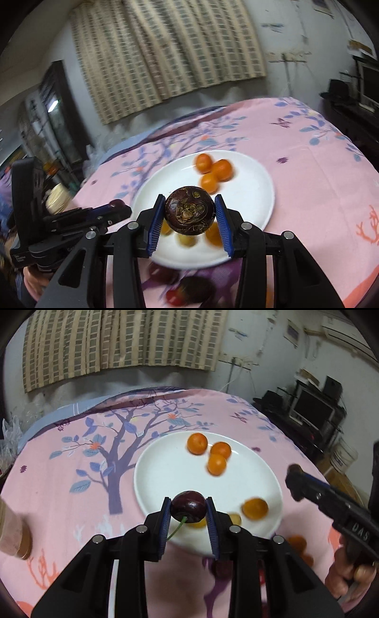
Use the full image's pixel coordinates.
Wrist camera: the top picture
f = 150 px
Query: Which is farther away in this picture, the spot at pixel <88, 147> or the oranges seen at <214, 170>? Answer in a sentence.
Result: I'd go with the spot at pixel <88, 147>.
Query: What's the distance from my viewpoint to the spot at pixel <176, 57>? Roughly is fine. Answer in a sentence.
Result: The depth is 0.77 m.
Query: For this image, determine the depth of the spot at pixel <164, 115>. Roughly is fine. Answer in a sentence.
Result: It's 1.15 m away.
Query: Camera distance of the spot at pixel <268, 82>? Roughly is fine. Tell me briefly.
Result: Depth: 0.84 m.
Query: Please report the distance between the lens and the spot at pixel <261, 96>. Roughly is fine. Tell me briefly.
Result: Roughly 0.91 m from the viewpoint.
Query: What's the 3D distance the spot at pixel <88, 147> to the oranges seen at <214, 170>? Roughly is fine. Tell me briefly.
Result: 1.43 m
